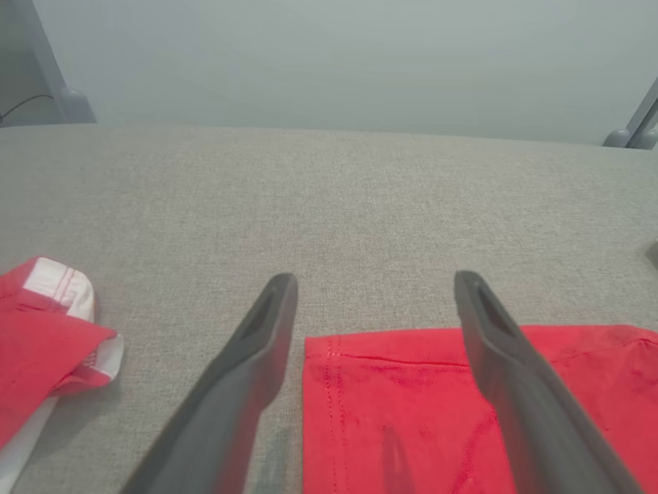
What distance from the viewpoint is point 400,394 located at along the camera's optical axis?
0.615ft

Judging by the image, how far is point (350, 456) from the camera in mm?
172

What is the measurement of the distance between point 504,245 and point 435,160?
119mm

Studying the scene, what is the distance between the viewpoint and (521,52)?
23.55 inches

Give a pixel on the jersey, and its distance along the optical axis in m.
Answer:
(416, 415), 0.181 m

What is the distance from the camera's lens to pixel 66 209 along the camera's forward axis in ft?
0.953

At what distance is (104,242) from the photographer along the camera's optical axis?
0.265 m

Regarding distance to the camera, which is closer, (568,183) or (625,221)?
(625,221)

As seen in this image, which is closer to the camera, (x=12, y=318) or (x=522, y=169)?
(x=12, y=318)

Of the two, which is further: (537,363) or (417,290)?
(417,290)

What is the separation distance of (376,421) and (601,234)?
22.7cm

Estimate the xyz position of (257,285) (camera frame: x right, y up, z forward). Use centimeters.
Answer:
(-4.1, -2.3, 23.9)

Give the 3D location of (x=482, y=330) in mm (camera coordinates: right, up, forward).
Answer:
(33, -18, 81)

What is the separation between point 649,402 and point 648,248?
14.0 centimetres

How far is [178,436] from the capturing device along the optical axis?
65 millimetres

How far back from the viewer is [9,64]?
1387mm

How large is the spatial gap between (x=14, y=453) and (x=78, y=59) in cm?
63.4

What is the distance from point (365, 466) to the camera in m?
0.169
